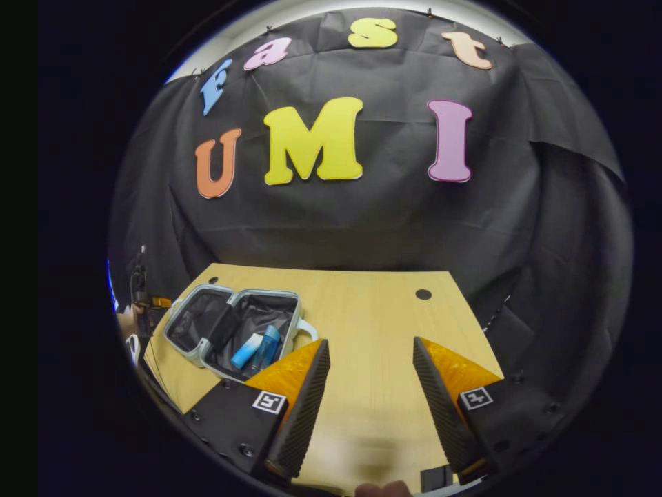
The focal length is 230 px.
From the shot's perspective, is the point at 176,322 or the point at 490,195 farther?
the point at 490,195

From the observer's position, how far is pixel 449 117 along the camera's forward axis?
1.790 ft

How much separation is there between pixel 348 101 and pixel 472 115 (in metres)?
0.41

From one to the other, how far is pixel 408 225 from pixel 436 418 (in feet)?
2.36

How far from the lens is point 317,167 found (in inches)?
27.73

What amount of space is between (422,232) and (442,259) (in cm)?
15.0

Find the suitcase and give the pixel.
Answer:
[231,328]

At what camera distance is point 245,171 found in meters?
0.74

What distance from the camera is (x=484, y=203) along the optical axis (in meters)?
0.65

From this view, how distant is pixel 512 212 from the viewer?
645mm

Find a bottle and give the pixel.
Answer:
[265, 347]

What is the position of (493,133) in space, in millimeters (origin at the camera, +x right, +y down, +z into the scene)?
(532, -481, 540)

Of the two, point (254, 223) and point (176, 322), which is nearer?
point (176, 322)

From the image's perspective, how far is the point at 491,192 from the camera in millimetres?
632

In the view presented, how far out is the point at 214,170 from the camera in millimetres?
710

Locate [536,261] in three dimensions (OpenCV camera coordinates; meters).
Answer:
(0.842, 0.038, 0.652)

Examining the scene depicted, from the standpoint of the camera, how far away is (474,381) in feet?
0.25

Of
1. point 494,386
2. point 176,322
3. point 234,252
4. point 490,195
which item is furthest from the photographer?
point 234,252

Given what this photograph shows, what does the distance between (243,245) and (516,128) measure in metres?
1.18
